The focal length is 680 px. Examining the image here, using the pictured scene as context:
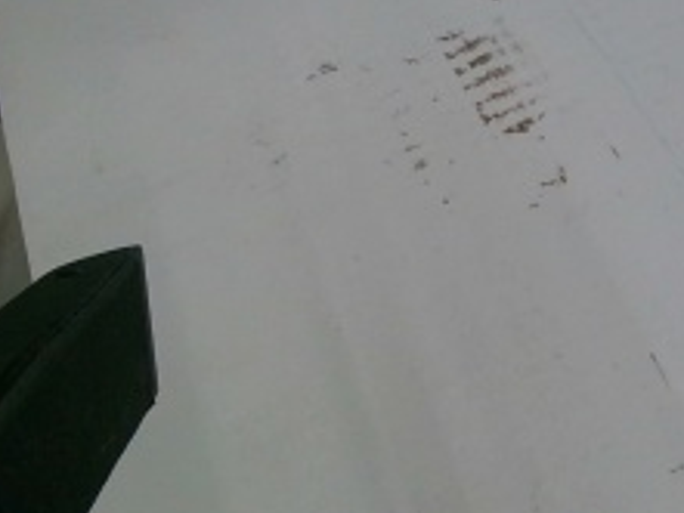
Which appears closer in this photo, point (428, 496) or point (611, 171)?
point (428, 496)

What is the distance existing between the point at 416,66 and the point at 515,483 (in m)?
0.208

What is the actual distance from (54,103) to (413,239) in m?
0.197

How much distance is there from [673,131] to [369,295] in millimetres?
172

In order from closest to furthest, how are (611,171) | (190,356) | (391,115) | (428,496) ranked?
(428,496) < (190,356) < (611,171) < (391,115)

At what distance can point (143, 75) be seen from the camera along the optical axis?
353mm

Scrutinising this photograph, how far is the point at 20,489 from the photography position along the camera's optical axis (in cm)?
6.6

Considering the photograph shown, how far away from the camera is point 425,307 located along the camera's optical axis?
0.959ft

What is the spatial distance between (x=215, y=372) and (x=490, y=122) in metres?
0.176

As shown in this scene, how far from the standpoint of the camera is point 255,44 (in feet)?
1.171

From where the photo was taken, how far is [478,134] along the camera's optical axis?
0.326 meters

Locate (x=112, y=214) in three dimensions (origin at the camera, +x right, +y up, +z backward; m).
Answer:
(-0.106, 0.020, -0.321)

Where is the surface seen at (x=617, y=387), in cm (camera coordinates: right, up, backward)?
(11.4, -5.4, -27.2)

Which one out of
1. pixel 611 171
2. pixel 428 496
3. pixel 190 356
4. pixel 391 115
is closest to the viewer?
pixel 428 496

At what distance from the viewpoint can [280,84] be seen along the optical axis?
34.5cm

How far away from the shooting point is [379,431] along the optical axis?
27.2cm

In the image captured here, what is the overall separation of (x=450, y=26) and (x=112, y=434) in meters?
0.318

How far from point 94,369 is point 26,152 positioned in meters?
0.294

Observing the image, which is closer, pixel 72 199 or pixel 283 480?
pixel 283 480

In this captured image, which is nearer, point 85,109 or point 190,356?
point 190,356

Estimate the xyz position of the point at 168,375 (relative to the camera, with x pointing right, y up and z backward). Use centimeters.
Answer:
(-7.2, -5.0, -28.8)

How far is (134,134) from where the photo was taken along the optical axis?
33.8 cm

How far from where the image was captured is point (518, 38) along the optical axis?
0.349 m
